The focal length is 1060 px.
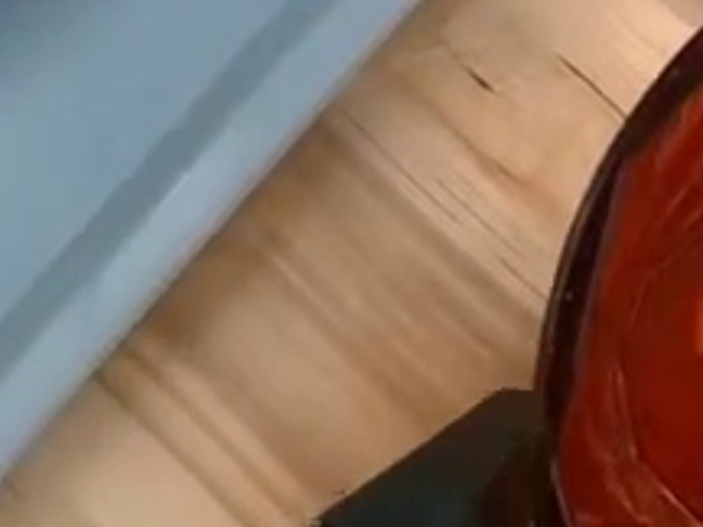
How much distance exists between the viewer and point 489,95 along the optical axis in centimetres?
19.0

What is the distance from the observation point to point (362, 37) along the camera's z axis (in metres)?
0.173

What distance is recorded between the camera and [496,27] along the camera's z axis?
19.0cm

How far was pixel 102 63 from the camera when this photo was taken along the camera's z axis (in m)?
0.201

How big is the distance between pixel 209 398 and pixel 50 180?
1.84 inches

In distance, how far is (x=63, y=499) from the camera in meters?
0.197

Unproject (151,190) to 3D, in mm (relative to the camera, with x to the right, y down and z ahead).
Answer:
(-30, -12, 181)

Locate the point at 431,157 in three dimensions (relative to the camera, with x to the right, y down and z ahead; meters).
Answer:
(0.015, -0.019, 0.191)

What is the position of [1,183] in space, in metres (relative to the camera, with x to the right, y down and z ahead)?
(-0.058, -0.014, 0.202)

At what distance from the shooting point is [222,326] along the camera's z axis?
0.195m

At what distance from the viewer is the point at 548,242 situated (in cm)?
18.6

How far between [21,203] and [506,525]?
0.451 ft

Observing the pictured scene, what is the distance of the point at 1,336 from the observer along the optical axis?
0.651 feet

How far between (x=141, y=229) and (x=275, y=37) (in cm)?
4.1

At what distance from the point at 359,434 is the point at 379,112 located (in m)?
0.057

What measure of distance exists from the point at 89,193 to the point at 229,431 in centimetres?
4.8

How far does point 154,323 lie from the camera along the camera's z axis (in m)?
0.196
